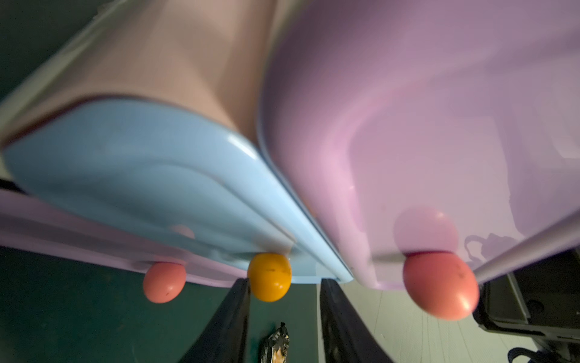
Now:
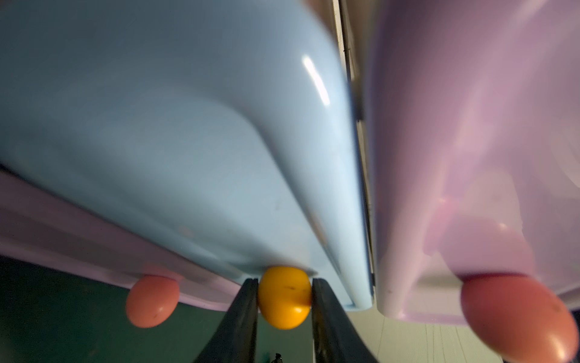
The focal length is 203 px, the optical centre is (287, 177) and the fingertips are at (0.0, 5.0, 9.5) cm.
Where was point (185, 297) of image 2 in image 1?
[192, 278]
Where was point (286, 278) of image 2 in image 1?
[267, 263]
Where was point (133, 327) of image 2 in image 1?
[151, 303]
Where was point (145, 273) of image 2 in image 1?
[156, 261]
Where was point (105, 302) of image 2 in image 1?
[127, 285]
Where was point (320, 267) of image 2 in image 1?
[298, 253]
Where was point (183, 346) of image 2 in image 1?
[195, 321]
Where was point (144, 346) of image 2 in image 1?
[162, 318]
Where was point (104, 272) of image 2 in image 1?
[124, 261]
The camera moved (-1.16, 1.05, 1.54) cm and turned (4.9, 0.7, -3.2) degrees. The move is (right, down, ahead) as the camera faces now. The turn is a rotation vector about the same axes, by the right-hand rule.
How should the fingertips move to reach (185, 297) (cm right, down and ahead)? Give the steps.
In image 1: (192, 278)
Lens distortion: small
Corrected for the turn = (192, 278) rotated by (-4.9, -0.7, 3.2) degrees = (178, 295)
Shift in x = 178 - 185 = -7 px, too small to triangulate
Depth ≈ 14.2 cm
Right of the camera ≈ -7.2 cm
Down from the camera ≈ 7.9 cm
Offset = (right, down, depth) - fingertips = (-7.2, 7.9, 14.2) - (0.0, 5.0, 9.5) = (-7.2, 2.9, 4.7) cm
Between the fingers? no
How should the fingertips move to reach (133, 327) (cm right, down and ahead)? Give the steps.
In image 1: (151, 303)
Lens distortion: small
Corrected for the turn = (151, 303) rotated by (-4.9, -0.7, 3.2) degrees = (131, 321)
Shift in y = 321 - 327 = -6 px, too small to triangulate
Depth ≈ 12.6 cm
Right of the camera ≈ -9.5 cm
Down from the camera ≈ 8.7 cm
Offset = (right, down, depth) - fingertips = (-9.5, 8.7, 12.6) - (0.0, 5.0, 9.5) = (-9.5, 3.7, 3.1) cm
Between the fingers? no
